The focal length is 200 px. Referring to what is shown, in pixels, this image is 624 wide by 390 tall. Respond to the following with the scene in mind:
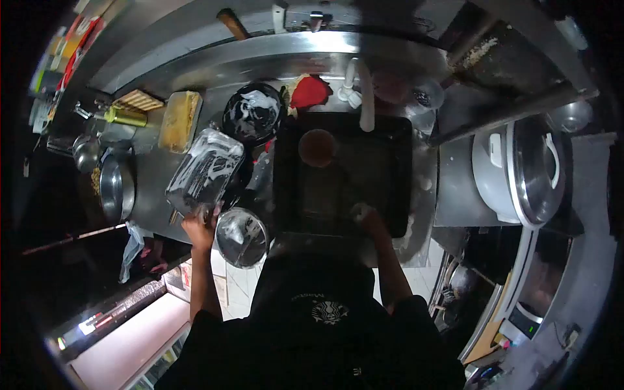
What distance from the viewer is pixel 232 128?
1.920 feet

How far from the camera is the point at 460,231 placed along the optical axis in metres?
0.91

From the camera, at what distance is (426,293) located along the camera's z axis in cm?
143.8

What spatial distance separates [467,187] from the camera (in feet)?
2.02

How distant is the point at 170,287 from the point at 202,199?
2.07 m

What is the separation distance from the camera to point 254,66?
61.7 cm

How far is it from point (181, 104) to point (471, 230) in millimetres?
1502

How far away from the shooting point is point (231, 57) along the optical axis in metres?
0.56

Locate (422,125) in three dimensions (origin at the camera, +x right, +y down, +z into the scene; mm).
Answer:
(349, -220, 587)

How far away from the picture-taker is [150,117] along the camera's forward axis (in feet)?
2.11

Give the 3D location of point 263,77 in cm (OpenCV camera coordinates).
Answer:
(-20.5, -41.3, 62.9)

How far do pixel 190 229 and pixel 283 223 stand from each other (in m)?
0.60

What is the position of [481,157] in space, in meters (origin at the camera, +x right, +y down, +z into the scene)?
(0.535, -0.108, 0.497)

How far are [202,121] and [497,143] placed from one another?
100.7 cm

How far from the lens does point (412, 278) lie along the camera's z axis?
4.765ft

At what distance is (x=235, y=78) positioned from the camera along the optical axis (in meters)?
0.63

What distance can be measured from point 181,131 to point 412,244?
0.95 m
